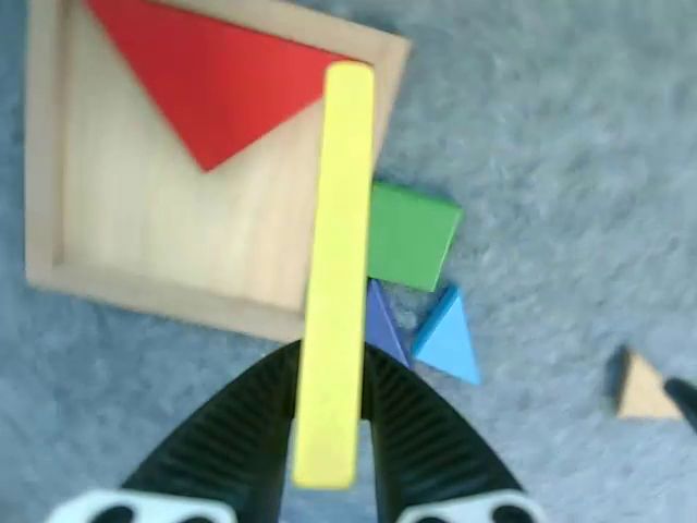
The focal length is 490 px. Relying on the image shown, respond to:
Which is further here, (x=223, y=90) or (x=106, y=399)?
(x=106, y=399)

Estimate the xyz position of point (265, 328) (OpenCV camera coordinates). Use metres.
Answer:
(-0.040, 0.028, 0.208)

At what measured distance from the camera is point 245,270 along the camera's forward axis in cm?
19.9

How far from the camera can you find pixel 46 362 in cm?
22.1

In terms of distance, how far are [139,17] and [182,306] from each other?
0.11m

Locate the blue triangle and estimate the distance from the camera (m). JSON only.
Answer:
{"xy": [445, 332], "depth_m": 0.200}

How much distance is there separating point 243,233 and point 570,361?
0.489 ft

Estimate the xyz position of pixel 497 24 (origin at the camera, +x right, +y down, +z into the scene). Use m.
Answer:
(0.046, -0.079, 0.165)

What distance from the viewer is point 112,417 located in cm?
23.2

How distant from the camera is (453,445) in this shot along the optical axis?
0.09m

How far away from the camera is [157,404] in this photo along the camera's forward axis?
228mm

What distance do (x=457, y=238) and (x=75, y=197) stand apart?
5.81 inches

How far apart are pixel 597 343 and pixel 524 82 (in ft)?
0.37

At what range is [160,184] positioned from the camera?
0.19 meters

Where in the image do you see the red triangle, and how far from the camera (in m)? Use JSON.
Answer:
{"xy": [219, 92], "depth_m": 0.165}

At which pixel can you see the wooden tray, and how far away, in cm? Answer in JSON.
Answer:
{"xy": [163, 286], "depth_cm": 20.2}

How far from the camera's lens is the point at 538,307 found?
20.5 centimetres

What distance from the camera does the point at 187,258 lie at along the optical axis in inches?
7.79

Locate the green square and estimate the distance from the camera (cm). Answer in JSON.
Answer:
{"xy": [408, 234], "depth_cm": 18.4}

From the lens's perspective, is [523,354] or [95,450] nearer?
[523,354]
